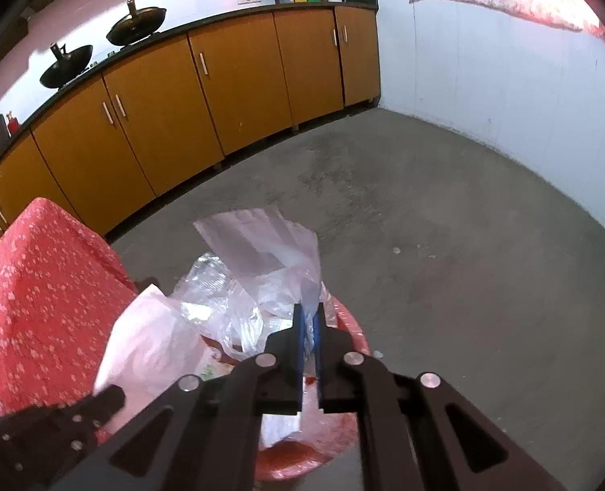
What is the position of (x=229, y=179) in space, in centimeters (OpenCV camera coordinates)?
(-34.2, -31.2, 109.7)

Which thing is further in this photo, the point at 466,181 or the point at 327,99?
the point at 327,99

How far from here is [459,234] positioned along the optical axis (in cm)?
68.6

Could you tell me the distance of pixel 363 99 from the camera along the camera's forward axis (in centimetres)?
140.6

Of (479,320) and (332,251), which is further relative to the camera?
(332,251)

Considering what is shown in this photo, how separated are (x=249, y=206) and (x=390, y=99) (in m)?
1.284

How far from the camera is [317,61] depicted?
1062 mm

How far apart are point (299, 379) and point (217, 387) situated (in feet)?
0.091

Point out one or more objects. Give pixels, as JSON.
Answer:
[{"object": "tissue", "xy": [148, 342]}, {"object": "bin", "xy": [349, 326]}, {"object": "crumpled clear plastic bag", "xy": [252, 261]}]

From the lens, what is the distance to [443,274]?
0.604m

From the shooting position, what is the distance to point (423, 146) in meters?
1.076

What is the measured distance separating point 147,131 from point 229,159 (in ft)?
1.621

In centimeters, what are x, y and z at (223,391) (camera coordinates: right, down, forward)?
(-2.5, 4.4, 6.3)

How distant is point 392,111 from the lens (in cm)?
145.3

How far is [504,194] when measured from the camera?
2.544 ft

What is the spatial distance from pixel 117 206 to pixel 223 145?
0.584m

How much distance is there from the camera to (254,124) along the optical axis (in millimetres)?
1107

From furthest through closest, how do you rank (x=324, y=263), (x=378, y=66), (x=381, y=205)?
(x=378, y=66), (x=381, y=205), (x=324, y=263)
